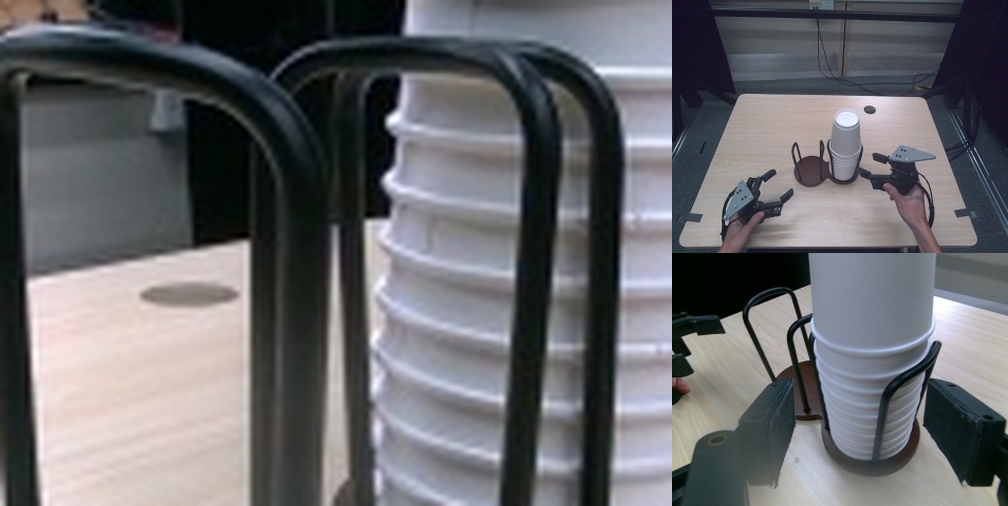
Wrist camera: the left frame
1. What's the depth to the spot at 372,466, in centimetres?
About 28.2 centimetres.
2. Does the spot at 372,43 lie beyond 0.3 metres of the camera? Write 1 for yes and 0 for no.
0
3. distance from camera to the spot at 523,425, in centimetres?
About 20.7 centimetres.
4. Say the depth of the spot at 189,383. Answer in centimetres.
About 42.9 centimetres.
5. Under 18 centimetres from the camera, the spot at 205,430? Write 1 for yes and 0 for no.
0
